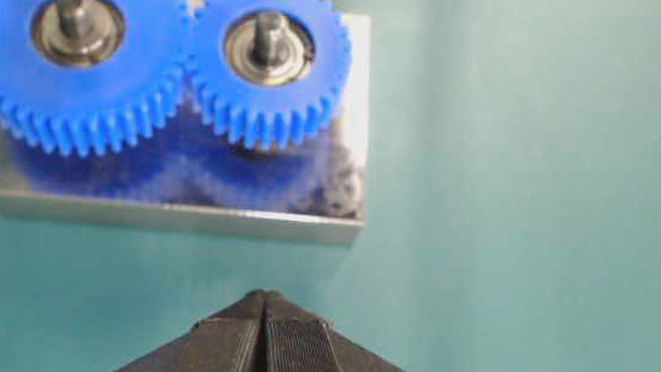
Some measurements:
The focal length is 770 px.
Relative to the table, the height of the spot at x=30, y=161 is 2.0 cm.
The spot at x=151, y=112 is 5.1 cm above the table.
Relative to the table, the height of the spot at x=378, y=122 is 0.0 cm.
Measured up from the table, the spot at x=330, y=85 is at 6.0 cm.
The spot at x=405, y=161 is 0.0 cm above the table.
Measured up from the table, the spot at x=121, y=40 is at 5.8 cm.
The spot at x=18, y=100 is 6.0 cm above the table.
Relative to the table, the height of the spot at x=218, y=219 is 1.5 cm.
